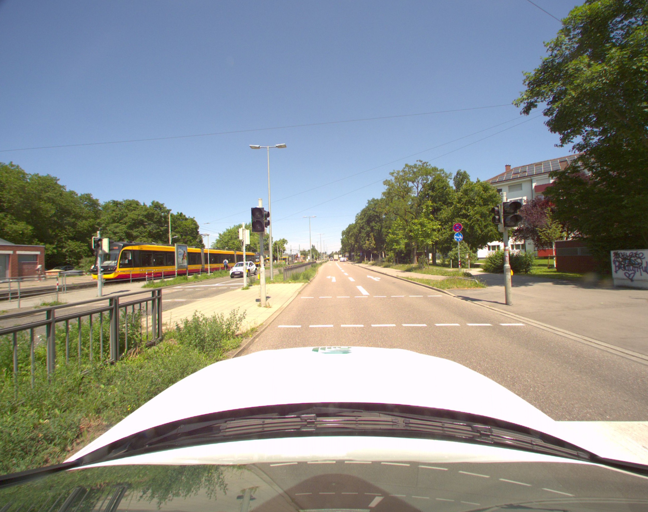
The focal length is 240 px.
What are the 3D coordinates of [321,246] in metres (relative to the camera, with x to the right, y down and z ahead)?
(-2.17, -2.22, 71.05)

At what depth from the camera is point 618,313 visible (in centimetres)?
566

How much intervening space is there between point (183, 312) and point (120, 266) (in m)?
19.0

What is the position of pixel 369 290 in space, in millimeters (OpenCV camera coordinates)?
(1862, 1615, 11030)

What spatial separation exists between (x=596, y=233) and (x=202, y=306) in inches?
672

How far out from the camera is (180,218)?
72.6m

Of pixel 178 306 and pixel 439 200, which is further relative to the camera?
pixel 439 200

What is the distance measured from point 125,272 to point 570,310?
27523mm

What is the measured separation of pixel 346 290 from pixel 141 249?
2136 cm

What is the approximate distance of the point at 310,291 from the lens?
11.1 meters

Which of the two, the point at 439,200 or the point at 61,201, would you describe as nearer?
the point at 439,200

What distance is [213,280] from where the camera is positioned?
21070 millimetres

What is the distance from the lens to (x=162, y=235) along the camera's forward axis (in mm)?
54835

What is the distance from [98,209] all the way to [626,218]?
9505cm

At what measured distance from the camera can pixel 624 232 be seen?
10884mm

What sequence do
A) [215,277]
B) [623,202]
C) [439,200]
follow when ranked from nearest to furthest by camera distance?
1. [623,202]
2. [215,277]
3. [439,200]

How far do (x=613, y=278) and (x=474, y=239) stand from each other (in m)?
18.5

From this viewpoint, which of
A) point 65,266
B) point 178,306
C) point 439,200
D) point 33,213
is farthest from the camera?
point 65,266

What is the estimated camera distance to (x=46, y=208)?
4770 cm

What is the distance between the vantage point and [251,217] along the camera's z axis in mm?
7145

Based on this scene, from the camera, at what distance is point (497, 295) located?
870cm

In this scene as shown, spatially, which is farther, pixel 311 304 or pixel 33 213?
pixel 33 213

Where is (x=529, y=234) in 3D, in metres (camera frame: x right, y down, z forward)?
(24.70, -2.43, 29.84)
